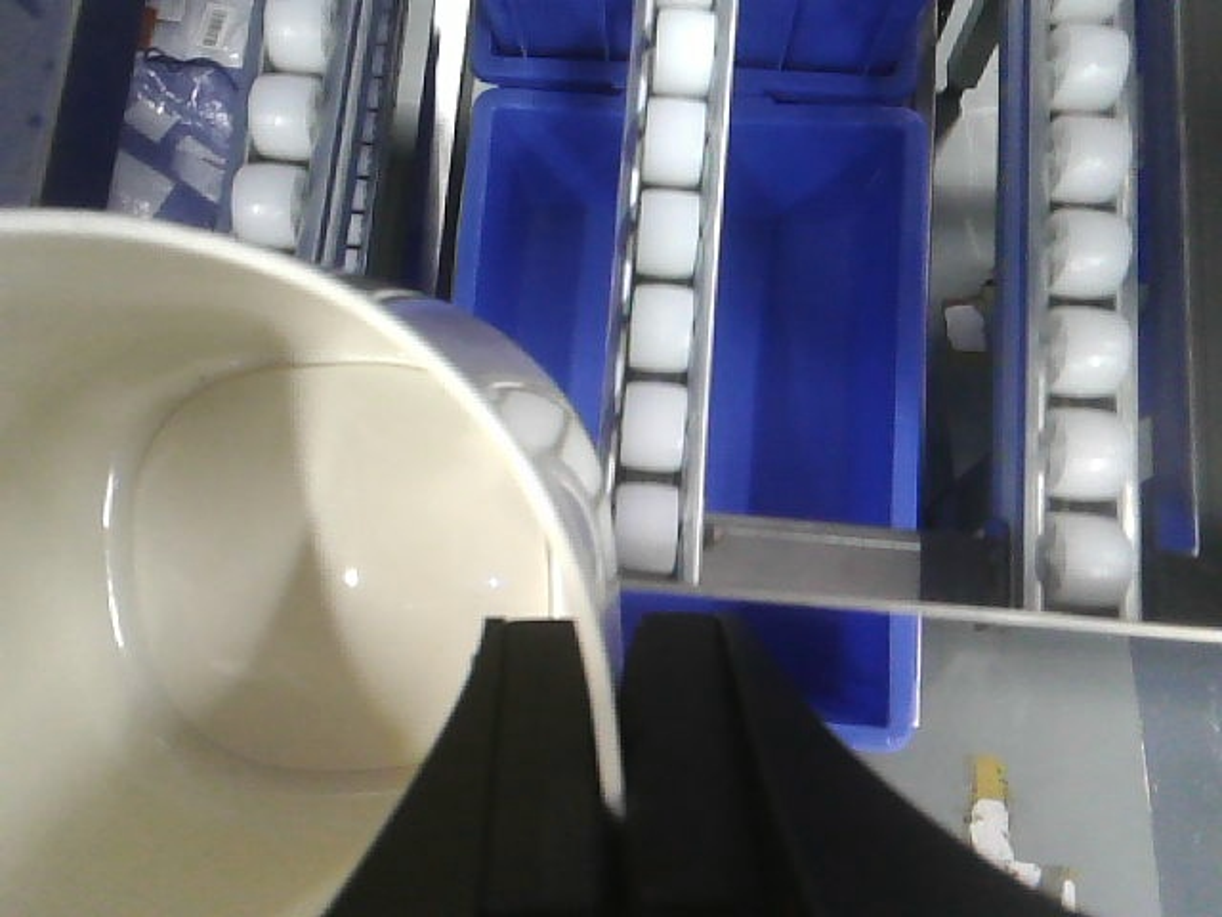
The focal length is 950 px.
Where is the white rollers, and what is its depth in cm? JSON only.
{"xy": [661, 249], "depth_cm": 33.5}
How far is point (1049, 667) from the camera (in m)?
1.025
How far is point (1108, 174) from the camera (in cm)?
33.4
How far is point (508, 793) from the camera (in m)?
0.081
